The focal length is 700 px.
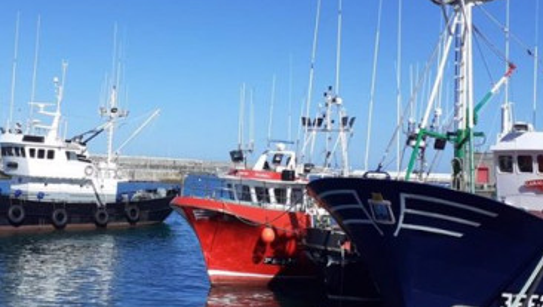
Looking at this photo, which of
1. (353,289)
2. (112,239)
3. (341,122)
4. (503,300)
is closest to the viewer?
(503,300)

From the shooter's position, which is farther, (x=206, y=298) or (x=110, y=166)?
(x=110, y=166)

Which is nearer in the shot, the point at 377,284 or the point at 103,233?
the point at 377,284

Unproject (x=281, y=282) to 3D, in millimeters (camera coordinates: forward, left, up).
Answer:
(23397, -286, -4223)

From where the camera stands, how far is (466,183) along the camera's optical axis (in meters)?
16.4

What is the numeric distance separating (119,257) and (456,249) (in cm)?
1969

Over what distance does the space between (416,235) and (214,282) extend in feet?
37.0

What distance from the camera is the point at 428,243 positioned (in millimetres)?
12902

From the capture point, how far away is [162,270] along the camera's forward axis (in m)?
27.0

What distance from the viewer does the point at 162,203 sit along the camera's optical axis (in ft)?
145

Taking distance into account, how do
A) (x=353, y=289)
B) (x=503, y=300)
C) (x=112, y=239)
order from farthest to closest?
(x=112, y=239) > (x=353, y=289) > (x=503, y=300)

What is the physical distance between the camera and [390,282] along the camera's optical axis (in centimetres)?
1374

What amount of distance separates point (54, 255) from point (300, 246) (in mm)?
11867

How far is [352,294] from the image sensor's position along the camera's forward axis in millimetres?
20587

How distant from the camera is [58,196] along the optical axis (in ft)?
130

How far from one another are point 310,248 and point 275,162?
6.90 meters

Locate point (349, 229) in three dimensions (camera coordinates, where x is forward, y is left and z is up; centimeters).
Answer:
(1492, -160, -156)

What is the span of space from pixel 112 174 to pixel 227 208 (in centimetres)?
2103

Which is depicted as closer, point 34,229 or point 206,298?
point 206,298

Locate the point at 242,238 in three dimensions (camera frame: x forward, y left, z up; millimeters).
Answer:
(22664, 946, -2707)

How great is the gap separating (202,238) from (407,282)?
10.5 m

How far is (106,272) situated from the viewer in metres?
25.4

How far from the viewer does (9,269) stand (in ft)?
81.6
